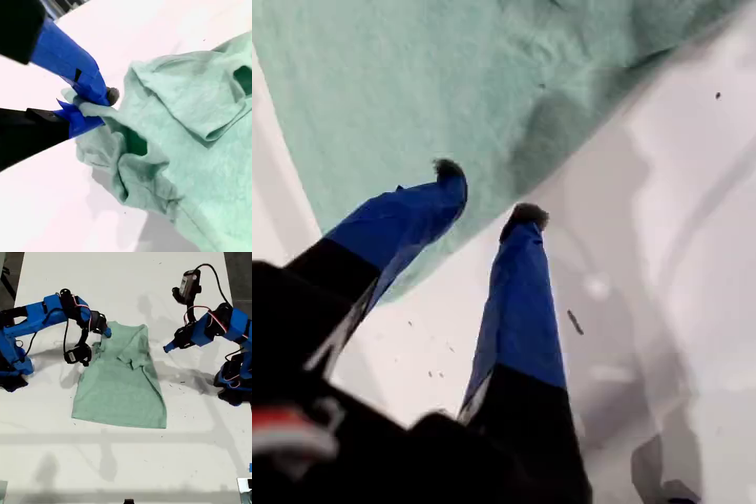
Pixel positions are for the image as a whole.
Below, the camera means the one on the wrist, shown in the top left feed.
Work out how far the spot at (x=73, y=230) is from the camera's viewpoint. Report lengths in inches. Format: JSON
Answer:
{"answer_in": 7.2}
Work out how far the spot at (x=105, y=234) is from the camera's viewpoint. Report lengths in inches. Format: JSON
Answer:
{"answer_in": 6.4}
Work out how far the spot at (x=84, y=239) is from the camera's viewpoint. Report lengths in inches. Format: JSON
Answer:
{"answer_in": 6.8}
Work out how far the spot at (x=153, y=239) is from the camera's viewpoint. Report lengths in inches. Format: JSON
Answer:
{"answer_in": 5.5}
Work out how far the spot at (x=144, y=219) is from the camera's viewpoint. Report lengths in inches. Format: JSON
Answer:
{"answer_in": 5.8}
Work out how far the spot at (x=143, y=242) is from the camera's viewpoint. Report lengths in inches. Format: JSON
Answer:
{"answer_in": 5.6}
